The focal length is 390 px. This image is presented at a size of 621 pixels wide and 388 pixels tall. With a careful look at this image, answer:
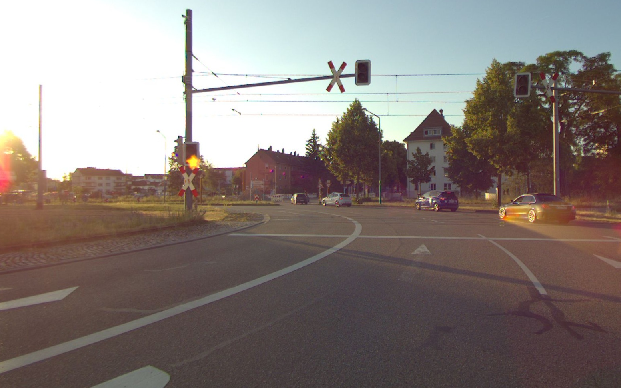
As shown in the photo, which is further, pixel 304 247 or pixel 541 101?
pixel 541 101

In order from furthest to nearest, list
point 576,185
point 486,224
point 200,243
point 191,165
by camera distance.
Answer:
point 576,185, point 191,165, point 486,224, point 200,243

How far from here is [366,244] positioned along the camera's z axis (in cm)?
993

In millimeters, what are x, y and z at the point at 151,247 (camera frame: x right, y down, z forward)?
(-3638, 1182, 9366)

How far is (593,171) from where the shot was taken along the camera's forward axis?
40310mm

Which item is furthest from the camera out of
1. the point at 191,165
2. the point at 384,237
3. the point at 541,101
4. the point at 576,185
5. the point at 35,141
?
the point at 576,185

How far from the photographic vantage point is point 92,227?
36.9 feet

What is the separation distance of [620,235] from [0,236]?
16.8 metres

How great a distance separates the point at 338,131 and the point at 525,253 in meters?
37.6

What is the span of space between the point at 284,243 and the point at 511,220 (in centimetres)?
1269

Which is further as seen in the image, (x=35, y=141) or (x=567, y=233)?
(x=35, y=141)

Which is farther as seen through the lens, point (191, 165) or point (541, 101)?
point (541, 101)

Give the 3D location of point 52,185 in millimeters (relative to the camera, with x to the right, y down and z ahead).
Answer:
(-46803, -1571, 75057)

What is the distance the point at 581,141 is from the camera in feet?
130

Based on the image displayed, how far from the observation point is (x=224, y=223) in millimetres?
14625

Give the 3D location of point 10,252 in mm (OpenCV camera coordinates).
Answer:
(-5860, 1086, 8194)

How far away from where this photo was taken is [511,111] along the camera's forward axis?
91.4 ft

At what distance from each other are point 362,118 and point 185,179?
33.0m

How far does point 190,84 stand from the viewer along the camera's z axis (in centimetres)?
1695

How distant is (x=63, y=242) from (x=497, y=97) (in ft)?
94.1

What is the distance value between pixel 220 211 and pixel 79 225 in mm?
10590

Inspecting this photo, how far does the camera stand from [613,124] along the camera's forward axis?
117 feet

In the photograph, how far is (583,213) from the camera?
2171 centimetres
